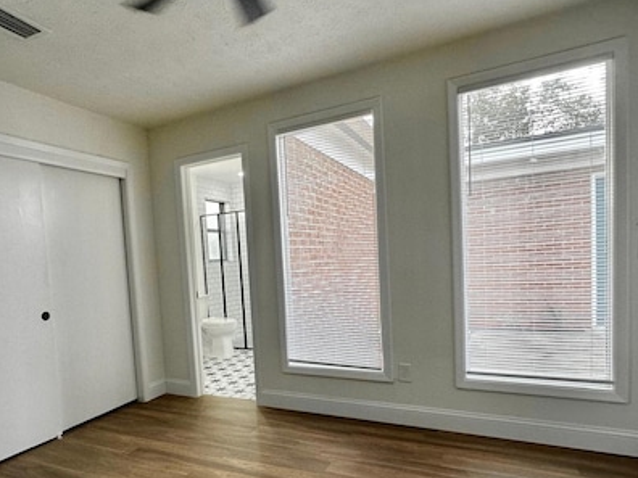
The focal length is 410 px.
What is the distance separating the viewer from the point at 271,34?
2.54 meters

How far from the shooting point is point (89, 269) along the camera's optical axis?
3147mm

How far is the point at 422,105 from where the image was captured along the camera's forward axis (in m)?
2.96

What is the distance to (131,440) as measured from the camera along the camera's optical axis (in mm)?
2663

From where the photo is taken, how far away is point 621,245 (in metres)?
2.54

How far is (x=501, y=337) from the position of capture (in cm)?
278

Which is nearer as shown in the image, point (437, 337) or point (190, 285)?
point (437, 337)

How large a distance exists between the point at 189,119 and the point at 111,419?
2644mm

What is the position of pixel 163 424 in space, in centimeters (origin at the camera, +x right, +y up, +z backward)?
(-123, -146, -296)

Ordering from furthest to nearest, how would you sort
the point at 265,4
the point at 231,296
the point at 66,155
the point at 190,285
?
the point at 231,296
the point at 190,285
the point at 66,155
the point at 265,4

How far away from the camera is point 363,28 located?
2610mm

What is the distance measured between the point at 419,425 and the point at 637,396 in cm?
121

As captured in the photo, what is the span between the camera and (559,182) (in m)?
2.69

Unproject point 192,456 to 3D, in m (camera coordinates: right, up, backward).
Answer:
(-0.82, -1.41, -2.43)

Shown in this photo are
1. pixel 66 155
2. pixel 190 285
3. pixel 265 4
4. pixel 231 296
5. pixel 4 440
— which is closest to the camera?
pixel 265 4

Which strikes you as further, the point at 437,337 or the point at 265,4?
the point at 437,337

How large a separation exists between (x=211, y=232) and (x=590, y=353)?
4.65 metres

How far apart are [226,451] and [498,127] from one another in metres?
2.67

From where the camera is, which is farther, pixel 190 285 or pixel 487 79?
pixel 190 285

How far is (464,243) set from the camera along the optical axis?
286 centimetres

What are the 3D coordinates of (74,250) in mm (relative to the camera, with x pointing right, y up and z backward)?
(-1930, -94, -3039)

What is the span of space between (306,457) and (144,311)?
2031 millimetres

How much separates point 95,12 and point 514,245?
269 cm
